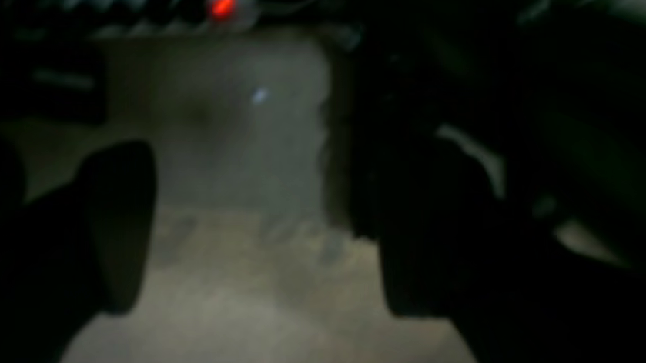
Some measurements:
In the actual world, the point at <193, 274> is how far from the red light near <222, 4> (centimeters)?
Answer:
53.9 cm.
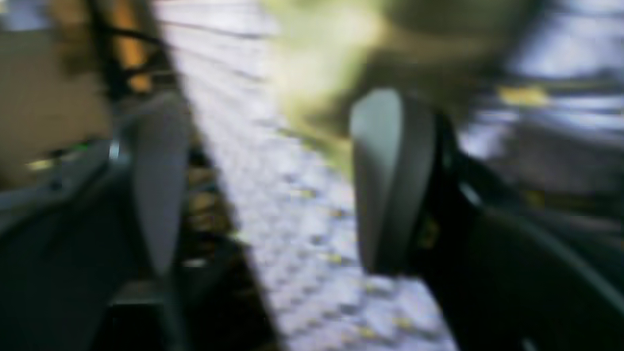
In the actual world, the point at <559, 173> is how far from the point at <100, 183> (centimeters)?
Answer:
9.8 cm.
